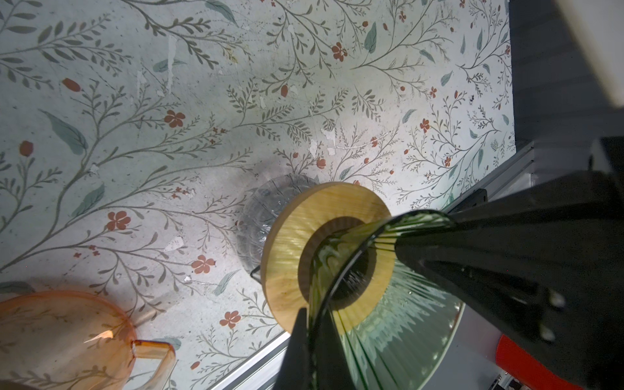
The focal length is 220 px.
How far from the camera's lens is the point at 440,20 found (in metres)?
0.307

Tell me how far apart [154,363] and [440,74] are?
1.538ft

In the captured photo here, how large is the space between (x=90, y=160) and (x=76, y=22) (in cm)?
8.8

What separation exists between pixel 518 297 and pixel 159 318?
25.7cm

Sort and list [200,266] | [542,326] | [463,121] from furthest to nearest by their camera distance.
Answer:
[463,121] → [200,266] → [542,326]

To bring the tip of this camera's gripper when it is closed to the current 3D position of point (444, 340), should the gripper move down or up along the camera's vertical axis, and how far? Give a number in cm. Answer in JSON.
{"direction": "down", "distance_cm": 3.0}

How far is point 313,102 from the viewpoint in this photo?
0.778 feet

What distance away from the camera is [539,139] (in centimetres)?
47.8

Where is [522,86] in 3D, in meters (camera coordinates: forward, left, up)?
(0.466, -0.448, 0.216)

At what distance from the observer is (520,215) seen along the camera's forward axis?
0.291 ft

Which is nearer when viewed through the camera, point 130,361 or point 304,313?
point 304,313

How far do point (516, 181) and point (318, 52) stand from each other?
0.508 metres

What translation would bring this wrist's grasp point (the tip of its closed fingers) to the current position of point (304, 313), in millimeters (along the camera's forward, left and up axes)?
(-6, 2, 6)

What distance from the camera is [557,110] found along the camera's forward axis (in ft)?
1.434

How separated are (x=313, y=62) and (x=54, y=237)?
258mm

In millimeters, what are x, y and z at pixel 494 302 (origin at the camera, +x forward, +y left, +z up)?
(101, -85, -47)

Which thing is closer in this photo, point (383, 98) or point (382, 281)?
point (382, 281)

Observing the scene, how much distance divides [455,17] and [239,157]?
36.6cm

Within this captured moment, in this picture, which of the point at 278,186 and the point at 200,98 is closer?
the point at 200,98

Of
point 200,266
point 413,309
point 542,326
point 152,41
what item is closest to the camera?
point 542,326

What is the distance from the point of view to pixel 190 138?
189 millimetres

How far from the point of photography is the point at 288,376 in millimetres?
61

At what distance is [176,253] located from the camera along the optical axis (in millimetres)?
196

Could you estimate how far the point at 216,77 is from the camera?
19.3 cm

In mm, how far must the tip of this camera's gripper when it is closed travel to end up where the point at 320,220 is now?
54

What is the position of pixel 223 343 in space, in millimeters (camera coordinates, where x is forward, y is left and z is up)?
(225, 92, -143)

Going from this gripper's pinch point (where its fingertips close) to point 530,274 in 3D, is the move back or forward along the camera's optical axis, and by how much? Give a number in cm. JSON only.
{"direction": "back", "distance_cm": 1.7}
